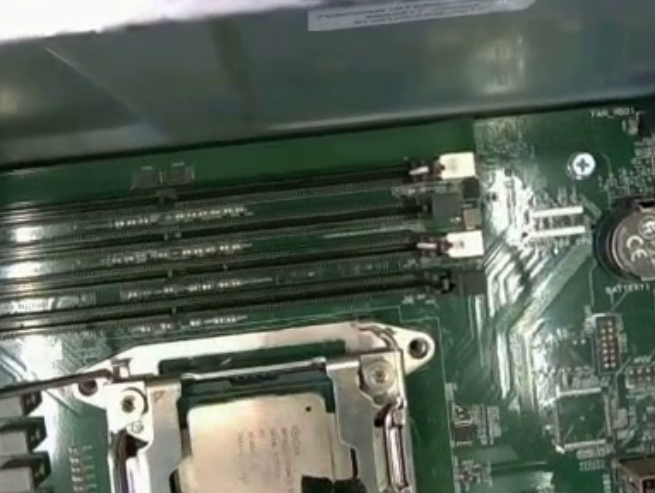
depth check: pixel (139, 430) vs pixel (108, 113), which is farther pixel (139, 430)
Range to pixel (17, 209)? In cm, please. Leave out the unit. 18.5
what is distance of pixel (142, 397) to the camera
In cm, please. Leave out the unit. 18.4
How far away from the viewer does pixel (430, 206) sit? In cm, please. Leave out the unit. 18.3
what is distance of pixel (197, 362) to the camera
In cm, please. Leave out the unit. 19.0
